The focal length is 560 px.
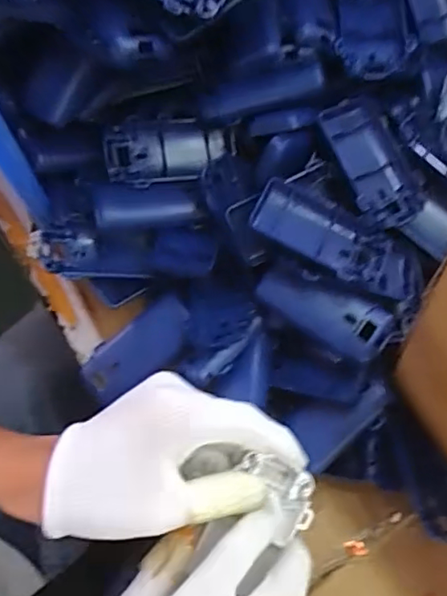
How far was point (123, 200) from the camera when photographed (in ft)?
1.36

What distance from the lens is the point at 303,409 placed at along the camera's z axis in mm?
389

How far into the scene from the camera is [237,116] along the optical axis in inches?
15.92

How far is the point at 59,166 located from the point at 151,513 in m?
0.26

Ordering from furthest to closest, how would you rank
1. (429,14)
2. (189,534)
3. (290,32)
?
1. (429,14)
2. (290,32)
3. (189,534)

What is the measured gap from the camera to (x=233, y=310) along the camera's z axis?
0.41 metres

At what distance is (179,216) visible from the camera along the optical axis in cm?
41.8

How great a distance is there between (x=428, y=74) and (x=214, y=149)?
17.7cm

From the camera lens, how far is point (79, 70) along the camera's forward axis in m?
0.40

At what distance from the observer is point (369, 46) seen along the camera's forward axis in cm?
38.3

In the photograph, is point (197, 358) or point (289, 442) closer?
point (289, 442)

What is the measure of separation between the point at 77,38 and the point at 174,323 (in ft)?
0.66

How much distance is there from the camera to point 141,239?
1.383 feet

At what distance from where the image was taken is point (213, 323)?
1.369 feet

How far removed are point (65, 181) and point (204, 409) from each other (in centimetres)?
23.2

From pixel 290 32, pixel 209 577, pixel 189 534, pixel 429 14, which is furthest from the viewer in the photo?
pixel 429 14

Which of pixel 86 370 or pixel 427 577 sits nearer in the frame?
pixel 427 577

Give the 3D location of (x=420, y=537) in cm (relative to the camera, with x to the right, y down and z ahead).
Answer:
(13.5, 16.3, 38.8)

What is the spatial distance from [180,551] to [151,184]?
244mm

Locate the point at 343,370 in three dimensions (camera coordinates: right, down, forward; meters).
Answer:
(0.081, 0.049, 0.380)

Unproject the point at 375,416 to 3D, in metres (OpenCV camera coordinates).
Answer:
(0.103, 0.080, 0.381)

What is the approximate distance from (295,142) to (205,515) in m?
0.25

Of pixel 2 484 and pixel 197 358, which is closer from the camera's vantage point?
pixel 2 484
